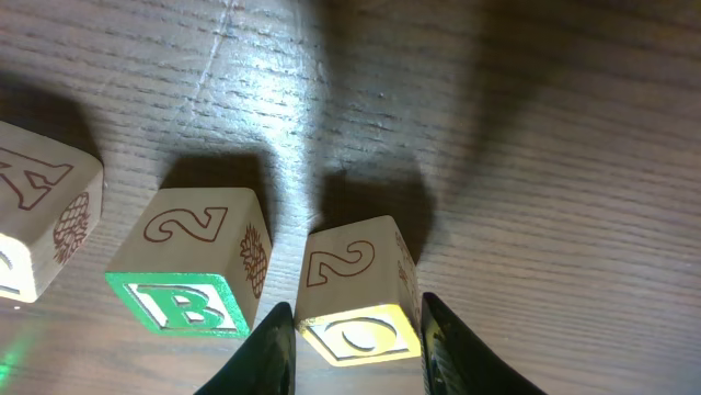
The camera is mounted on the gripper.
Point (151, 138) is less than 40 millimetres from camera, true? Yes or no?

no

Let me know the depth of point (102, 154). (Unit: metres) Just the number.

0.096

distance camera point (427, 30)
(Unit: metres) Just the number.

0.072

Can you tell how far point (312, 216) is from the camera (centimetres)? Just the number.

10.9

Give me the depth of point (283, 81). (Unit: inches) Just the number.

3.2

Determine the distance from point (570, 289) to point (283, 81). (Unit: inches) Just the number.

4.8

